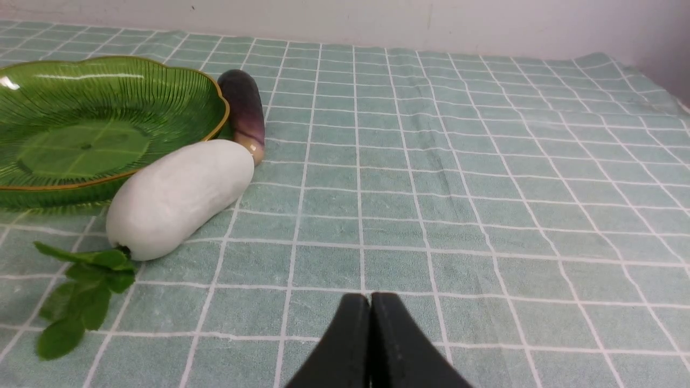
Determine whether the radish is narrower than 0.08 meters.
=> yes
